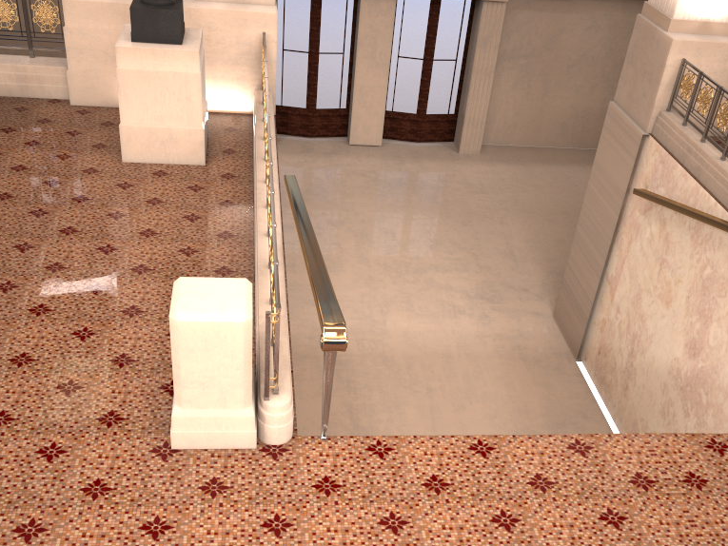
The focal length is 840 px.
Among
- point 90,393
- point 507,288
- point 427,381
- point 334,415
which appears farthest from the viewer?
point 507,288

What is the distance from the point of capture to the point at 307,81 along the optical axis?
1591 centimetres

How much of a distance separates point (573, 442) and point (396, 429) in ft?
15.4

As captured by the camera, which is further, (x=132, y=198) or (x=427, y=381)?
(x=427, y=381)

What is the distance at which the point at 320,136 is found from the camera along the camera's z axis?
16.5 metres

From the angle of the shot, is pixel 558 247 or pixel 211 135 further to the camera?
pixel 558 247

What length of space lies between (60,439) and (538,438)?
259 centimetres

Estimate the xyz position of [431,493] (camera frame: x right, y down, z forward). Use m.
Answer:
(0.35, 1.12, 4.19)

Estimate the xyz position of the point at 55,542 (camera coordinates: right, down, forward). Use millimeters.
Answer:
(-1407, 1223, 3698)

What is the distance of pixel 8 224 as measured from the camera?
627 centimetres

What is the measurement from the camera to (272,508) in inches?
157

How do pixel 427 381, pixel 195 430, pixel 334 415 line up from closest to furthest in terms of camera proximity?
pixel 195 430 → pixel 334 415 → pixel 427 381

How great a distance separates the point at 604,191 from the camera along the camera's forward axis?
33.2 ft

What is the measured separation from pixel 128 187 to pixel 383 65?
31.0 ft

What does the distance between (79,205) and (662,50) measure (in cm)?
605

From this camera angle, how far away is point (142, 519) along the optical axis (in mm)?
3861

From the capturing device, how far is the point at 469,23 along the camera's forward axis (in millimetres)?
15828

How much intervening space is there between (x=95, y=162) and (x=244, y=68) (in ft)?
6.20

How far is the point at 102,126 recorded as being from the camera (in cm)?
807

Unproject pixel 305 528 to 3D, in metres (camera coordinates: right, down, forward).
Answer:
(-0.28, 1.22, 3.90)

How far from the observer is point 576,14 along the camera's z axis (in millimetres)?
16026

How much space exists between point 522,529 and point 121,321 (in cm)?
282

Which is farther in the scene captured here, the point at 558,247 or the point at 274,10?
the point at 558,247
